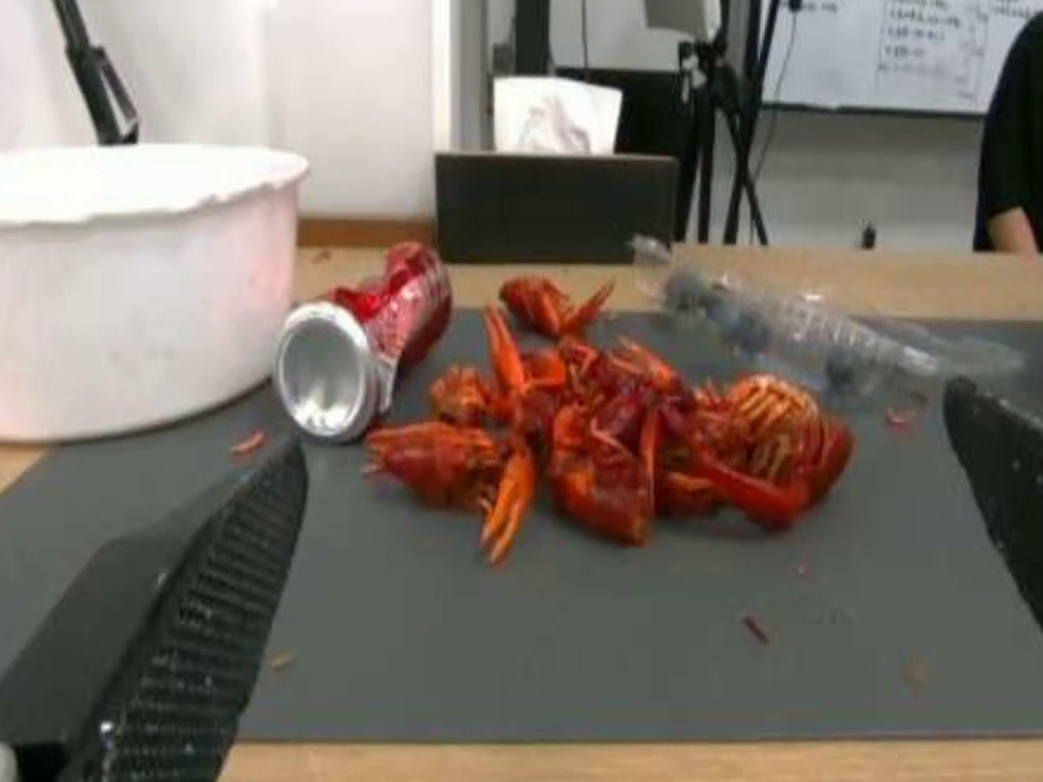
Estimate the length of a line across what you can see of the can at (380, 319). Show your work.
Real span ≈ 12.6 cm
Endpoints: (287, 413), (439, 261)
Apparent span = √((439 − 287)² + (413 − 261)²) = 215 px
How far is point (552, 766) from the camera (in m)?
0.22
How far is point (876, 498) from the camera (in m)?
0.36
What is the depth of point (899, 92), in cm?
253.0
